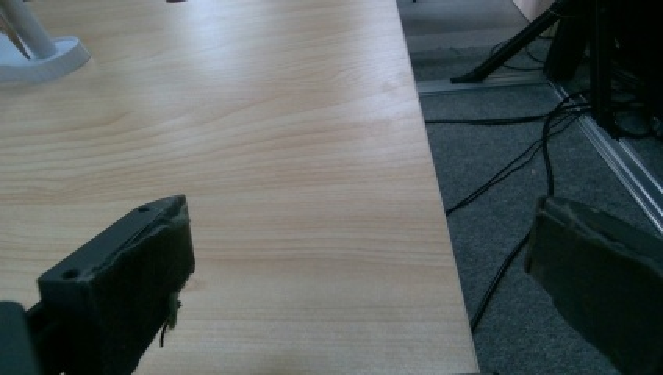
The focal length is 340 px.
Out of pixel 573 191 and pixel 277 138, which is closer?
pixel 277 138

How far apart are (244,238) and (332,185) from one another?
48 millimetres

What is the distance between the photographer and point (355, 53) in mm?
256

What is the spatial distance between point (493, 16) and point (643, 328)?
2.060 metres

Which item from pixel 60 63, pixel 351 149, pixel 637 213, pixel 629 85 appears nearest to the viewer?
pixel 351 149

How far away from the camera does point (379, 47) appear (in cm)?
25.8

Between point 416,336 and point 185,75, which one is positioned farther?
point 185,75

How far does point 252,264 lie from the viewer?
142 millimetres

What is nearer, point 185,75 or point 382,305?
point 382,305

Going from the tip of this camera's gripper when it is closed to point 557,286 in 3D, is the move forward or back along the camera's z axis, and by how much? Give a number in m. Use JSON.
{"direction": "back", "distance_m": 0.036}

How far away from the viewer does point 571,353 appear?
70.7 centimetres

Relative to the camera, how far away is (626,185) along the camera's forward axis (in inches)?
37.73

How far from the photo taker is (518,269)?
843mm

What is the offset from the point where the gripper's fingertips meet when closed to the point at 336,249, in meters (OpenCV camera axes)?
(-0.006, 0.019, 0.029)

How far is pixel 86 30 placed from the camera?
15.03 inches

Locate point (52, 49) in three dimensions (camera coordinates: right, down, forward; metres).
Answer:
(-0.254, -0.126, 0.307)

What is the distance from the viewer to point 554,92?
1.286 metres

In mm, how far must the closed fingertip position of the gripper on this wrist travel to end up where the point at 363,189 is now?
51

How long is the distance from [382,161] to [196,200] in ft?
0.317

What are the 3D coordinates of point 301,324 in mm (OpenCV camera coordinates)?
(-11, 50, 122)

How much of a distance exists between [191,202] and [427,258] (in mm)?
117

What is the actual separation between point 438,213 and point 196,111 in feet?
0.566

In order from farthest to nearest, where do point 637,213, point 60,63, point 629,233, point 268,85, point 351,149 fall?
point 637,213 → point 60,63 → point 268,85 → point 351,149 → point 629,233

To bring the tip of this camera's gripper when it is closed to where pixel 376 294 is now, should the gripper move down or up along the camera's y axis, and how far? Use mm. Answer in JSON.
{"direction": "down", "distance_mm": 33}

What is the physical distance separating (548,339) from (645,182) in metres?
0.586

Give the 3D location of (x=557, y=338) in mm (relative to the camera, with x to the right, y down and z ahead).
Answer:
(490, 327, 729)

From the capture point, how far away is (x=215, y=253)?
0.486ft
